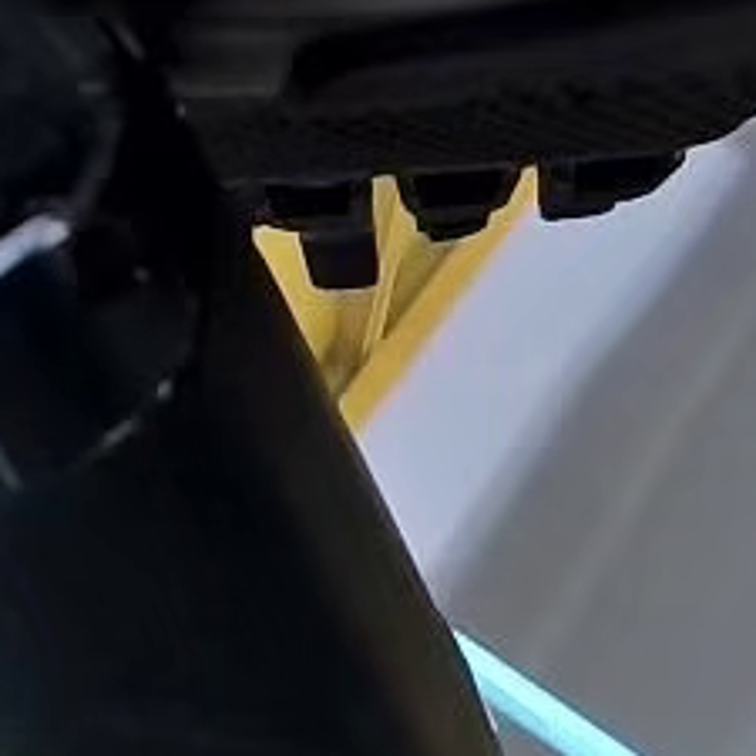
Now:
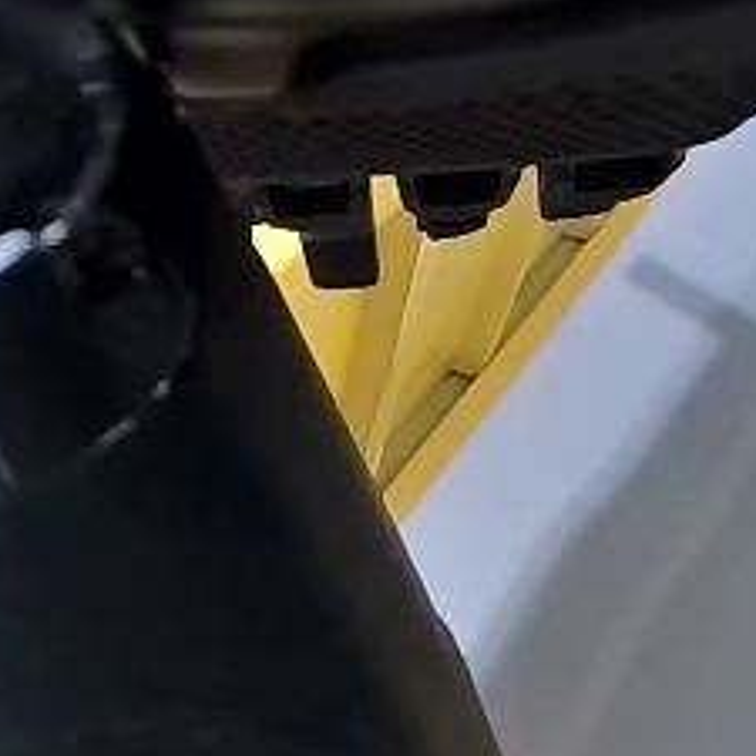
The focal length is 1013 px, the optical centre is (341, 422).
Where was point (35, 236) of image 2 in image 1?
on the gripper
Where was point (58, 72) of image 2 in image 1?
on the gripper
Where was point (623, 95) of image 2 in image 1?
on the gripper
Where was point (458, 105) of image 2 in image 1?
on the gripper
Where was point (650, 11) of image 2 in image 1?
on the gripper
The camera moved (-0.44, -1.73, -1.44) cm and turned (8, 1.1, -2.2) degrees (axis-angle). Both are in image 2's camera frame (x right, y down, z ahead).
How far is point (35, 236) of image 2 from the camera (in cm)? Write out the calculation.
Match in image 1: it moves with the camera, so can't triangulate
Depth by eye ≈ 5.6 cm
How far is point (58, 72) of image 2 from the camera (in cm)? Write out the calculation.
Match in image 1: it moves with the camera, so can't triangulate
Depth by eye ≈ 5.6 cm
